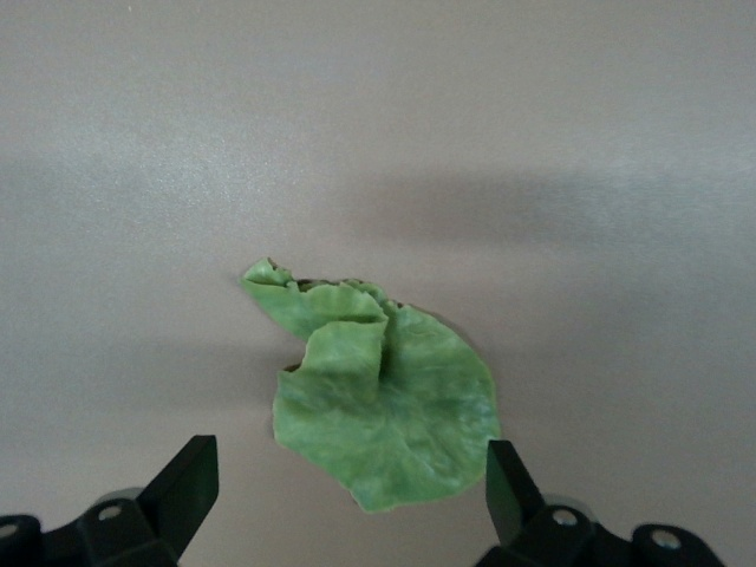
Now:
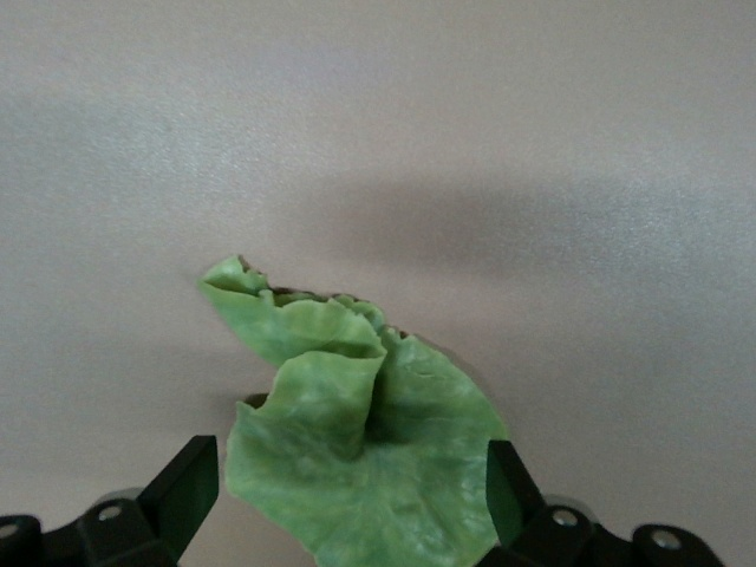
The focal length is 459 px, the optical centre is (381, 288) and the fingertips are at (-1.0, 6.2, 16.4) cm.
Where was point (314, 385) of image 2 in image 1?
[336, 348]
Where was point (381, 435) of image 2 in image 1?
[391, 384]
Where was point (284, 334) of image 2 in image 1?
[309, 314]
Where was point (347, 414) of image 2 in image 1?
[364, 367]
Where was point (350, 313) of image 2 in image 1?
[357, 292]
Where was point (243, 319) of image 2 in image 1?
[277, 305]
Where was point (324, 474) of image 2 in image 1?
[351, 420]
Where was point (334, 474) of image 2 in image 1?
[359, 419]
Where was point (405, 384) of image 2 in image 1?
[406, 341]
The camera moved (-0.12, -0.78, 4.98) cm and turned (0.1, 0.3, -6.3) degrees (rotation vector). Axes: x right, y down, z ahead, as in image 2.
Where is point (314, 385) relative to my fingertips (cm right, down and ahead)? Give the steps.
Match in image 1: (336, 348)
Lens distortion: small
With the camera's turn undone = (336, 348) rotated by (-0.1, -0.3, 6.3) degrees = (327, 343)
Shift in y = 343 - 385 = -42 px
Pixels from centre = 343 - 288 = 55 px
Depth = (focal length * move down - pixels from centre * move ahead) / shift = (459 * (-0.78) - 55 * 4.98) / (-42) = (-358.02 - 273.9) / (-42) = -631.92 / (-42) = 15.0 cm
Right of the camera = (x - centre x) * depth / focal length = (314 - 381) * 15.0 / 459 = -2.2 cm
Down from the camera = (y - centre y) * depth / focal length = (385 - 288) * 15.0 / 459 = 3.2 cm
Offset = (right, down, depth) - fingertips = (-2.2, 3.2, 15.0) - (-1.0, 6.2, 16.4) = (-1.2, -3.0, -1.4) cm
Is that point where the fingertips would close? no
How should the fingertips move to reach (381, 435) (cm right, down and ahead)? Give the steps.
Match in image 1: (391, 384)
Lens distortion: small
With the camera's turn undone = (391, 384) rotated by (-0.1, -0.3, 6.3) degrees = (378, 385)
Shift in y = 385 - 435 = -50 px
Pixels from centre = 385 - 288 = 97 px
Depth = (focal length * move down - pixels from centre * move ahead) / shift = (459 * (-0.78) - 97 * 4.98) / (-50) = (-358.02 - 483.06) / (-50) = -841.08 / (-50) = 16.8 cm
Right of the camera = (x - centre x) * depth / focal length = (381 - 381) * 16.8 / 459 = 0.0 cm
Down from the camera = (y - centre y) * depth / focal length = (435 - 288) * 16.8 / 459 = 5.4 cm
Offset = (right, down, depth) - fingertips = (0.0, 5.4, 16.8) - (-1.0, 6.2, 16.4) = (1.0, -0.8, 0.4) cm
Is that point where the fingertips would close? yes
